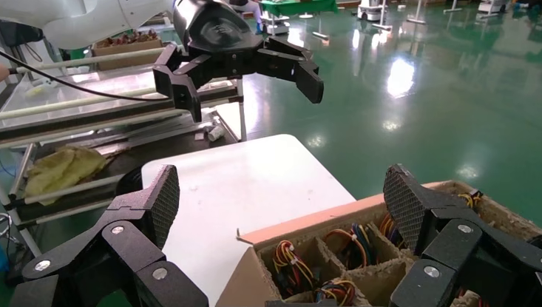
Given the surface at 282,237 and the surface at 299,281, the farther one from the lens is the surface at 282,237.
In the depth comparison of the surface at 528,191 and the surface at 265,288, the closer one is the surface at 265,288.
The distance between the lens and the surface at 422,54 is 4.246 m.
